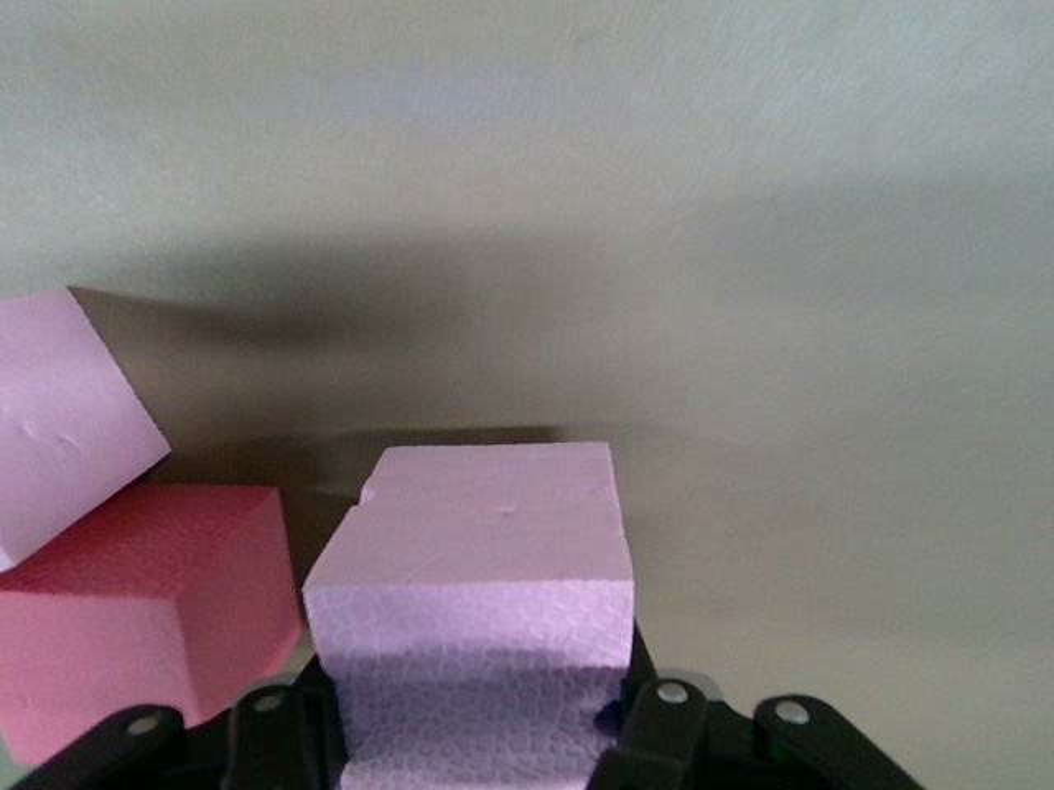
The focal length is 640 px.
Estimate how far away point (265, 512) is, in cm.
20.0
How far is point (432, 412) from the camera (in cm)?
19.7
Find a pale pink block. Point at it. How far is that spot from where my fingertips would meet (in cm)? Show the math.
Where the fingertips would meet: pixel (488, 629), depth: about 16.4 cm
Pale pink block: pixel (470, 593), depth: about 11.2 cm
Forward = object depth - fingertip depth = 11.2 - 16.4 = -5.2 cm
Right of the fingertips: about 0.0 cm
Down from the fingertips: about -2.5 cm
Total distance = sqrt(forward^2 + right^2 + down^2) = sqrt((-5.2)^2 + 0.0^2 + (-2.5)^2) = 5.8 cm
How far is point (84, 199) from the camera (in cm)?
18.3
